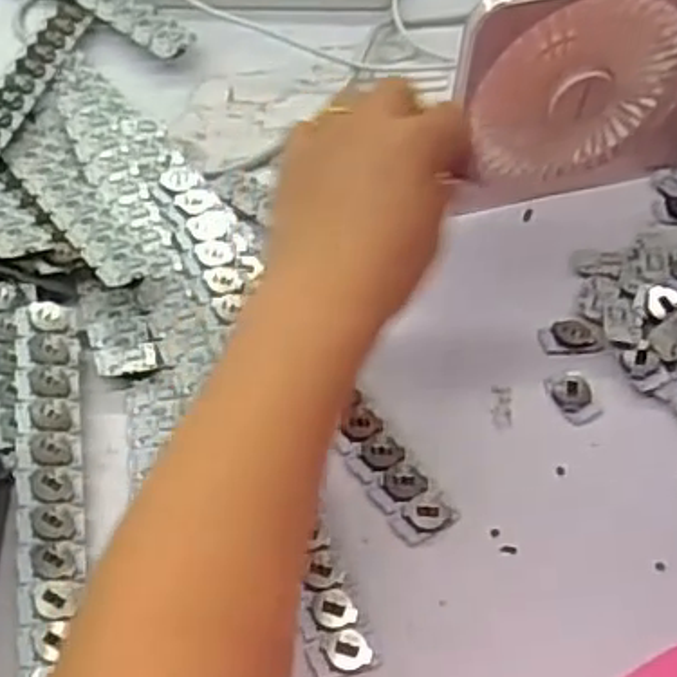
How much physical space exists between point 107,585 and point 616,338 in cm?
29.9

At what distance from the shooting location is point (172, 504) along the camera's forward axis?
0.343 meters

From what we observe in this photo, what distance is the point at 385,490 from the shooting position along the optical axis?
1.519ft

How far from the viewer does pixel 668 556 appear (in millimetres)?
460

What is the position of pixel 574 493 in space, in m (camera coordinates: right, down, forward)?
(0.109, 0.072, 0.474)

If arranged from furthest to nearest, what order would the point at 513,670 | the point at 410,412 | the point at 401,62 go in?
the point at 401,62
the point at 410,412
the point at 513,670

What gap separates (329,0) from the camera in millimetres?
672

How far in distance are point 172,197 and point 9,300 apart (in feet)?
0.356

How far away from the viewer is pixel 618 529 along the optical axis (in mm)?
466

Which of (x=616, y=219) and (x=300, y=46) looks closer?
(x=616, y=219)

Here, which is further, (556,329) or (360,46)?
(360,46)

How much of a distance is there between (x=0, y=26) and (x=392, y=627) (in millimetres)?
482

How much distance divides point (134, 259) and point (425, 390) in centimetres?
15.9

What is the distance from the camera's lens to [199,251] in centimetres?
52.8

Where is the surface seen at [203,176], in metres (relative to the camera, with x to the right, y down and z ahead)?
(-0.077, -0.092, 0.572)

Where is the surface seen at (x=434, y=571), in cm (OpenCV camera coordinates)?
(4.2, 10.3, 44.6)

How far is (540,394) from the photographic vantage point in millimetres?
505

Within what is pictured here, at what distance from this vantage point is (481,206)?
1.891 feet

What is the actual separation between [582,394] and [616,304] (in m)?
0.056

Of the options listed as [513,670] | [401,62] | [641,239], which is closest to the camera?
[513,670]

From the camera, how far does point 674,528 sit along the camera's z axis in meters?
0.467

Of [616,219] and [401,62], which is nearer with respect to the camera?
[616,219]

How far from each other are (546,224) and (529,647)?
9.50 inches
